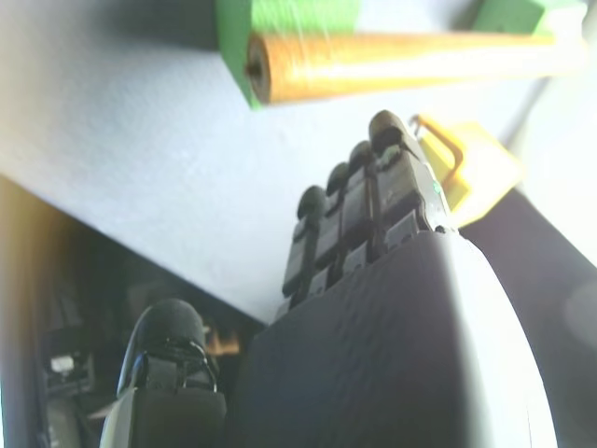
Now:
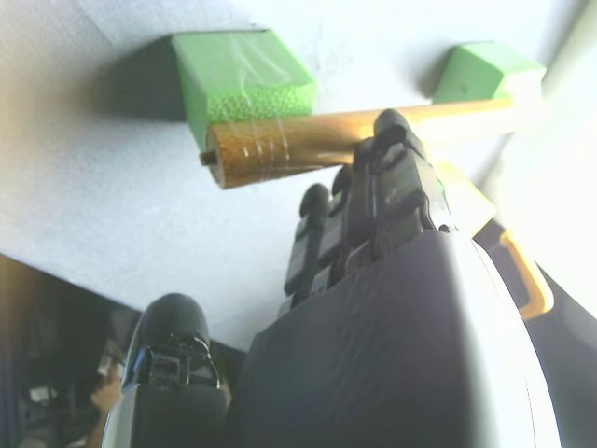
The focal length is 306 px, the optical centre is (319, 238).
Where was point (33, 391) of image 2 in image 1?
[53, 361]
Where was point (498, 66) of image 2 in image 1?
[539, 2]
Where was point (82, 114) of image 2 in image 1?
[116, 37]
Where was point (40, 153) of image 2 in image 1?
[73, 80]
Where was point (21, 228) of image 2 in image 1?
[53, 165]
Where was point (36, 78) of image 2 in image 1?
out of view
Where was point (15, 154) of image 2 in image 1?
[48, 79]
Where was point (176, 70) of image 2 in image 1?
out of view
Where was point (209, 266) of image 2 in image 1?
[233, 223]
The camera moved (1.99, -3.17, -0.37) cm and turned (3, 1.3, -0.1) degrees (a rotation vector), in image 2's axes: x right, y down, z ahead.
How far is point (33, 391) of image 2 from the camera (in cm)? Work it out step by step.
Same point in image 1: (53, 361)
Lens distortion: too large to triangulate
Estimated depth ≈ 95.0 cm
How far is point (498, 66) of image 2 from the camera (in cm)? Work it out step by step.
Same point in image 1: (539, 2)
Lens distortion: too large to triangulate
Estimated depth ≈ 25.8 cm
